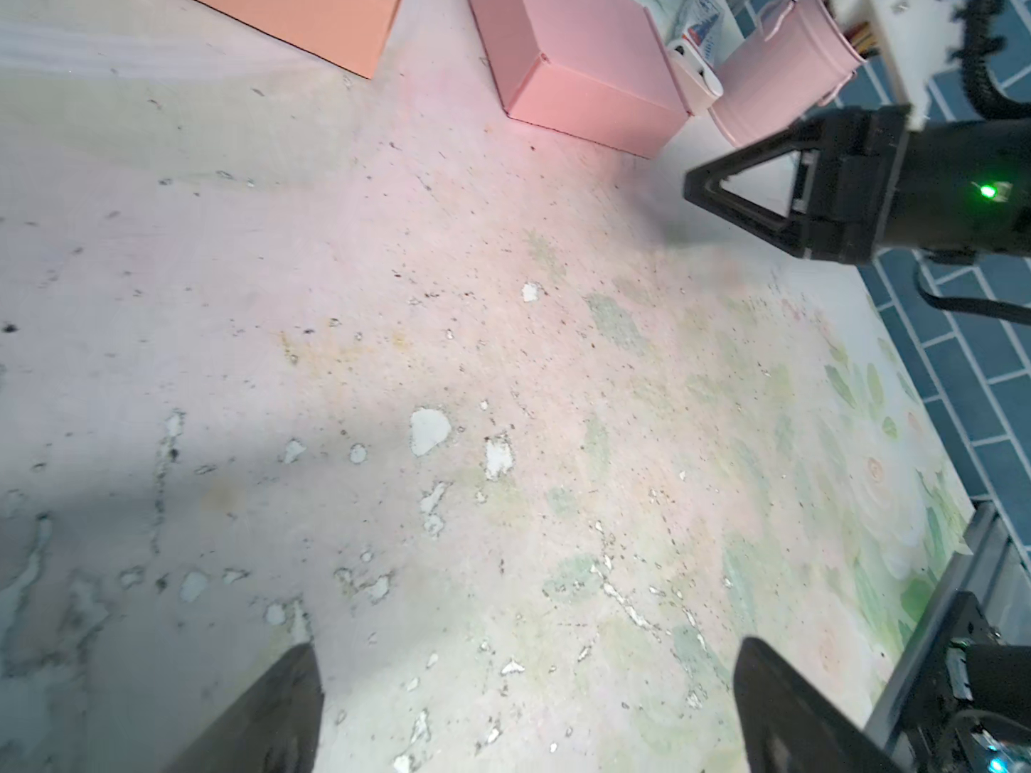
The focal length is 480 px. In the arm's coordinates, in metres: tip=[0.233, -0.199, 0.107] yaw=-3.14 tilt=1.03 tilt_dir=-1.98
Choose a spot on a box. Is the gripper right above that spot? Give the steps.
Box: at (572, 39)
Going straight down, the gripper lands at: (361, 650)
Error right in the image ≈ 0.074 m
Error up in the image ≈ 0.324 m
Image right, in the arm's axes = (cos(yaw), sin(yaw)) = (cos(-3.14), sin(-3.14)) = (-1.000, -0.002)
Image up, in the arm's axes = (-sin(yaw), cos(yaw)) = (0.002, -1.000)
Move = error right × image right + error up × image up = 0.074 × (-1.000, -0.002) + 0.324 × (0.002, -1.000) = (-0.073, -0.324) m
Goal = tip + move = (0.233, -0.199) + (-0.073, -0.324) = (0.160, -0.523) m
Distance to move = √((-0.073)² + (-0.324)²) = 0.332 m
Lined up (within 0.02 m)? 0.332 ≥ 0.02, so no
